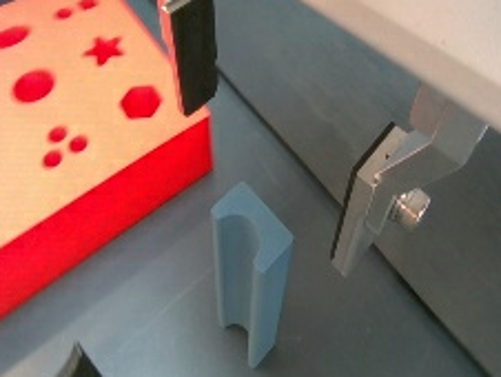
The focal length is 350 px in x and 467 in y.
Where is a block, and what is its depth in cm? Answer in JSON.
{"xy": [256, 293], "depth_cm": 17.7}
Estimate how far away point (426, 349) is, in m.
0.252
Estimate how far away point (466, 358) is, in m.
0.250
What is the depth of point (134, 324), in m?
0.254
